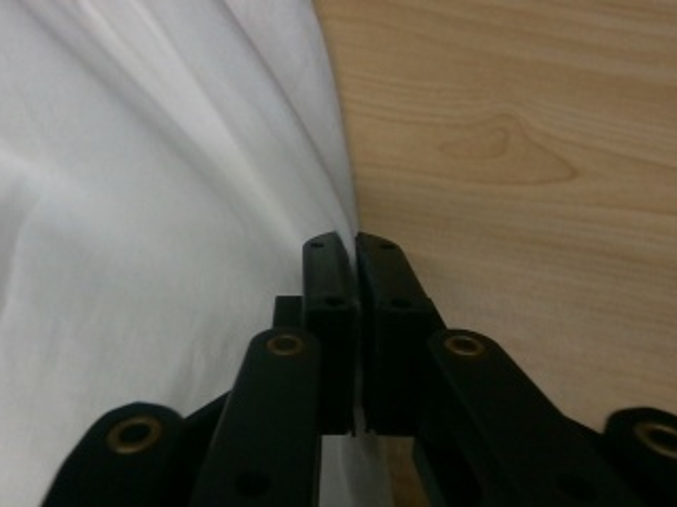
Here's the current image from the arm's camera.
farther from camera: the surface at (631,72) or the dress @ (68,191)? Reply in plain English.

As for the surface at (631,72) and the dress @ (68,191), the farther away is the surface at (631,72).

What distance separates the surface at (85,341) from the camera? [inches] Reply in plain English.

The surface at (85,341) lies at roughly 3.7 in from the camera.

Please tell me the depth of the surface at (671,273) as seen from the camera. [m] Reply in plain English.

Measured from the camera, the surface at (671,273) is 0.119 m away.

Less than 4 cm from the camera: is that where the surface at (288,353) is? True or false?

false

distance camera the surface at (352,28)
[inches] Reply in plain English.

The camera is separated from the surface at (352,28) by 6.2 in.

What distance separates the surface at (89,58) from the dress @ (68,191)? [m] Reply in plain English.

The actual distance between the surface at (89,58) and the dress @ (68,191) is close to 0.052 m.

